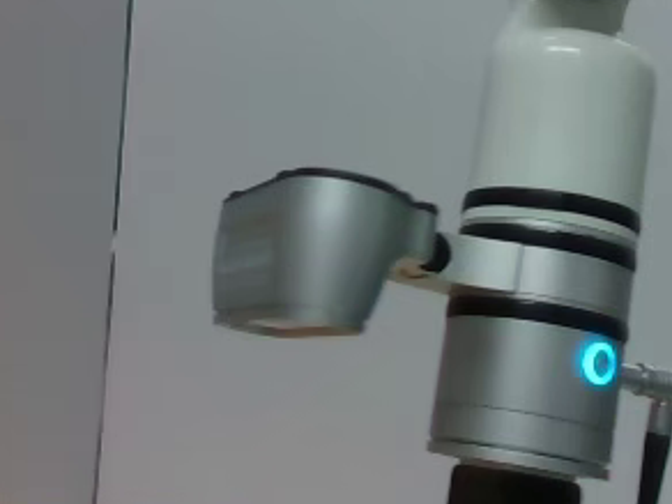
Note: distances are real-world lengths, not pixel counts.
Query: What is the distance between the point at (x=107, y=231) and the point at (x=417, y=410), measured point to point? A rough figure will do.
Result: 24 cm
Query: Find the distance between the point at (x=65, y=47) and the camera. A rough figure will do.
Result: 87 cm
Query: Find the depth of the point at (x=31, y=286). A rough figure will do.
Result: 86 cm
Query: Checking: how far is the point at (x=217, y=17) from my camera right now? A rough figure will do.
Result: 94 cm
Query: If you stretched a string from the point at (x=217, y=17) straight to the point at (x=369, y=438), how long would it be? A rough figure will do.
Result: 30 cm
